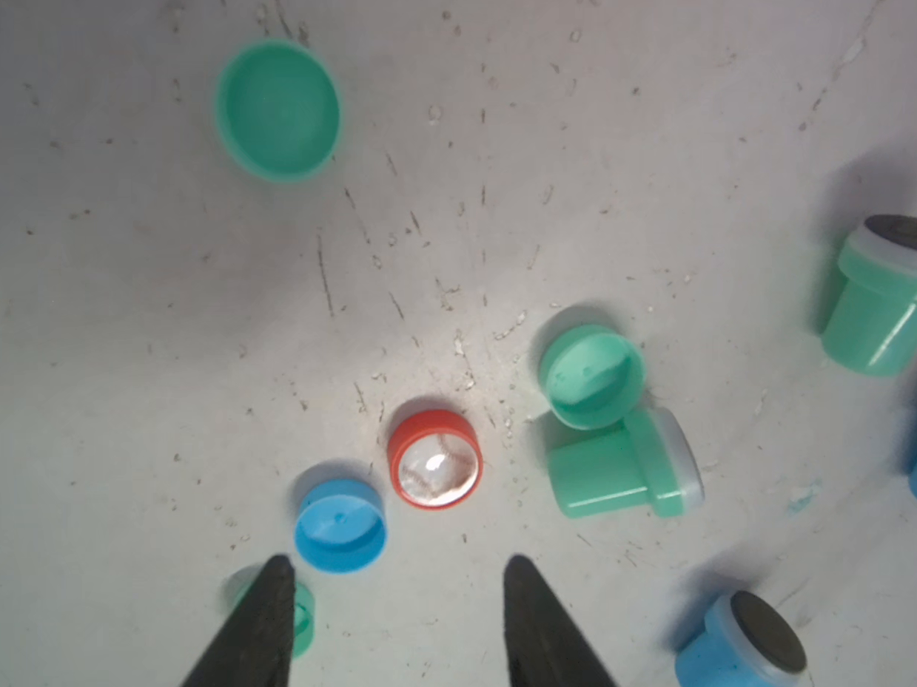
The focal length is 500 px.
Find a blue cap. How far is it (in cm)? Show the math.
Location: (342, 526)
Edges: (340, 479), (340, 574)
Size in pixels = 574 - 479 = 95 px
Actual size ~ 2.9 cm
Depth = focal length * actual size / size in pixels = 500 * 2.9 / 95 = 15.3 cm
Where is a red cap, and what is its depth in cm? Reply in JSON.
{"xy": [435, 462], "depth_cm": 13.6}
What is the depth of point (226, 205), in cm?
11.7
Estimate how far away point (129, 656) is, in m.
0.160
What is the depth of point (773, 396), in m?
0.148
